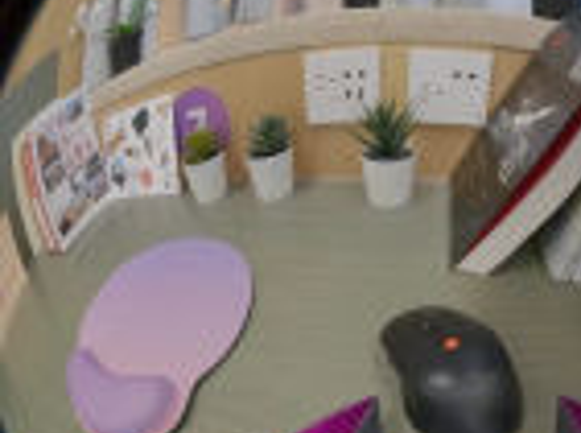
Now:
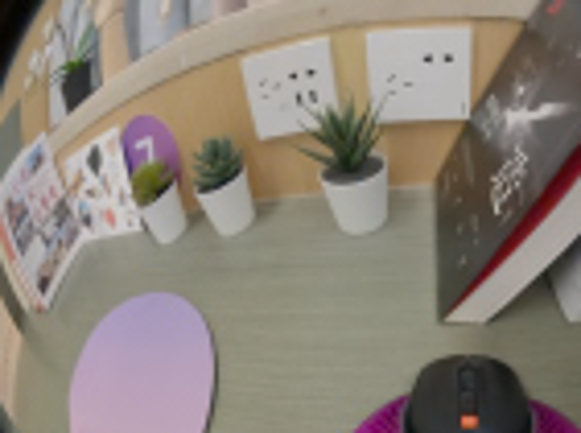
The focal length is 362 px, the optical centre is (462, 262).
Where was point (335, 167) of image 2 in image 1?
[375, 149]
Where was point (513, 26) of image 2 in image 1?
[524, 55]
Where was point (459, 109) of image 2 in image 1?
[477, 118]
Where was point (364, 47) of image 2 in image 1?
[407, 60]
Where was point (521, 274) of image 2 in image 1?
[516, 233]
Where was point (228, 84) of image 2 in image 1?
[288, 73]
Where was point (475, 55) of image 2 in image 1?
[493, 76]
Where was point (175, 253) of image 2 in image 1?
[214, 211]
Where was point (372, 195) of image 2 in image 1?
[402, 176]
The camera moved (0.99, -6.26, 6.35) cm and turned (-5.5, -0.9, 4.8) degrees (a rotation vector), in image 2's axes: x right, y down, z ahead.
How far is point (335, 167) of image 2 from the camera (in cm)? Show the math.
In image 1: (375, 149)
Lens distortion: too large to triangulate
Depth by eye ≈ 29.1 cm
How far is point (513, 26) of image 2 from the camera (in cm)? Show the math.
In image 1: (524, 55)
Lens distortion: too large to triangulate
Depth by eye ≈ 25.9 cm
